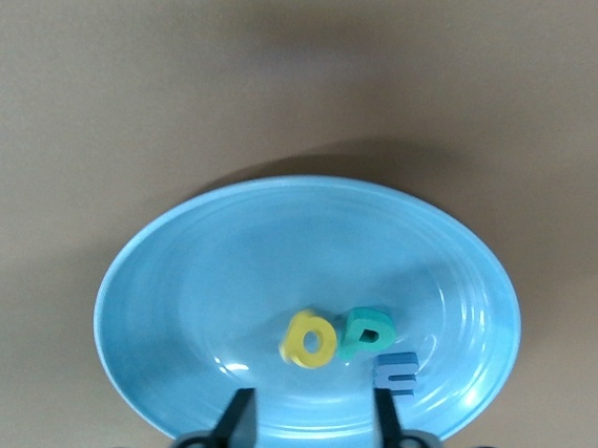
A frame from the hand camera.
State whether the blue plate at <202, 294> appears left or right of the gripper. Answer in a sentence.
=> Aligning the TCP with the blue plate at <202, 294> requires a shift to the left.
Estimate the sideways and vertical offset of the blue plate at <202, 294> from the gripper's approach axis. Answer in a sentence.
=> The sideways and vertical offset from the gripper's axis to the blue plate at <202, 294> is 5.5 cm to the left and 4.2 cm up.
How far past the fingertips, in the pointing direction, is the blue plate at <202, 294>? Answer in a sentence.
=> Depth-wise, along the approach, the blue plate at <202, 294> lies in front of the fingers by 3.2 cm.
